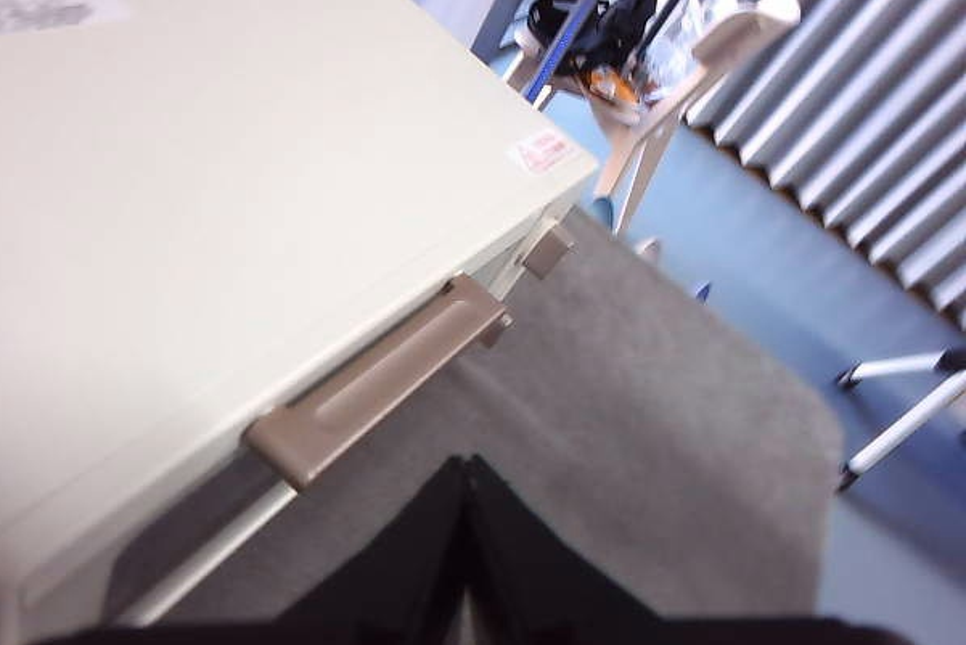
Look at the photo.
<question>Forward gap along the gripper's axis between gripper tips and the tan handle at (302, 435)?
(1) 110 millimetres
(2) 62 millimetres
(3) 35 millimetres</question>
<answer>1</answer>
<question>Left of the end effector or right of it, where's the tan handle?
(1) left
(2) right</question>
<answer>1</answer>
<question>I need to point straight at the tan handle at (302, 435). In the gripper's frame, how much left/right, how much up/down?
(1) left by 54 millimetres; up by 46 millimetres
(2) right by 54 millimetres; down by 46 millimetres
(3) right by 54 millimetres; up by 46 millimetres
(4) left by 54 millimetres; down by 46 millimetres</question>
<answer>4</answer>
